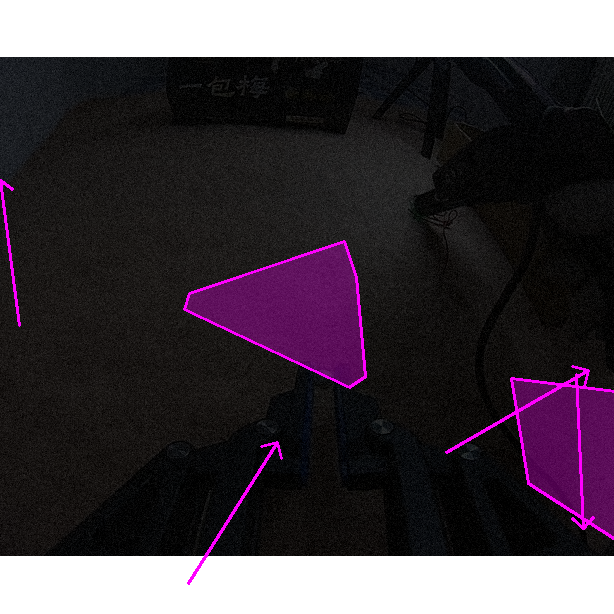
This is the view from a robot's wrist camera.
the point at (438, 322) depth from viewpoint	17cm
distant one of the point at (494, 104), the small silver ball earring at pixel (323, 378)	The point at (494, 104)
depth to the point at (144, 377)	12cm
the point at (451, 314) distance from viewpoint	17cm
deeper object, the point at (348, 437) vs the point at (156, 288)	The point at (156, 288)
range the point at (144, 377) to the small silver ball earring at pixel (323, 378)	9cm
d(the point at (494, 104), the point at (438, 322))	211cm
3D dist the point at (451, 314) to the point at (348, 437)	13cm
